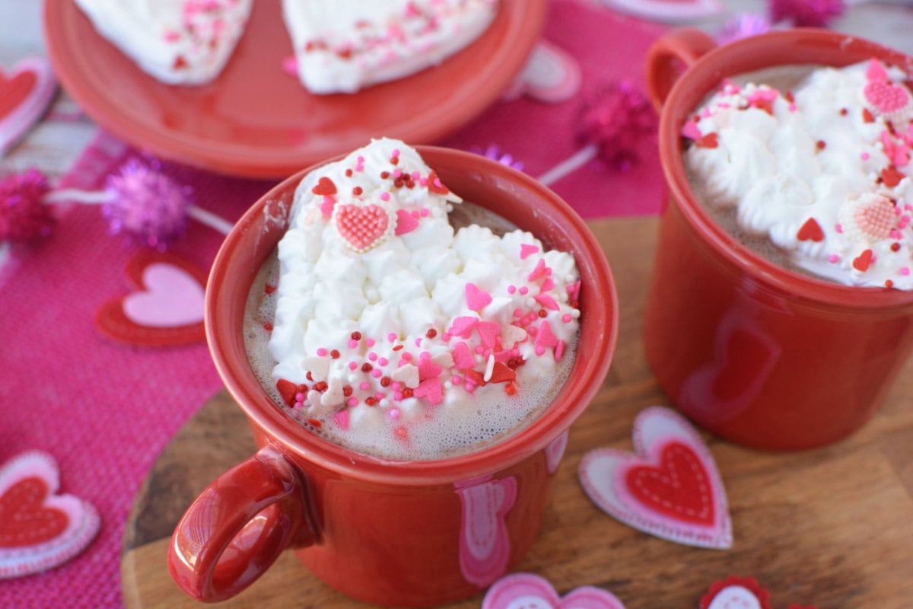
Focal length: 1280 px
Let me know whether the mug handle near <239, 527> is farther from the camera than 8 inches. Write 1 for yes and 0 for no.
1
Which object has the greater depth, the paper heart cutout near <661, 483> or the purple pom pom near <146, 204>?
The purple pom pom.
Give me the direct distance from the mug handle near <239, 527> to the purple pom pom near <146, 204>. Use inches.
5.8 inches.
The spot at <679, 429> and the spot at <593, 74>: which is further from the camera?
The spot at <593, 74>.
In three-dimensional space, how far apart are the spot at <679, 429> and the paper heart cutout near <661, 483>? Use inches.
0.7 inches.
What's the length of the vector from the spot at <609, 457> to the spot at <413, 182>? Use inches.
3.5 inches.
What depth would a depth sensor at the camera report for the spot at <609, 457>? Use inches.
12.8 inches.
